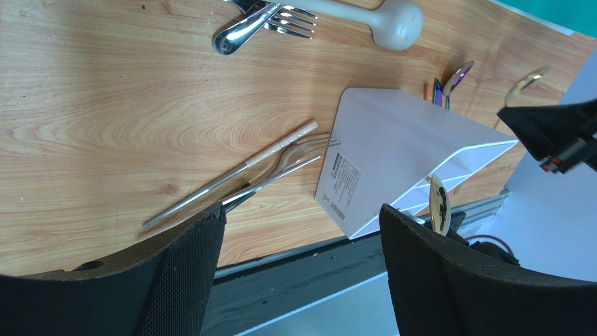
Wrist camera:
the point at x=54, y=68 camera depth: 17.9 centimetres.
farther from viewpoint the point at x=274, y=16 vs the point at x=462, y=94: The point at x=462, y=94.
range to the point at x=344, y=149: 31.0 centimetres.
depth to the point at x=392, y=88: 34.1 centimetres.
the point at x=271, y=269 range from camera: 40.1 centimetres.
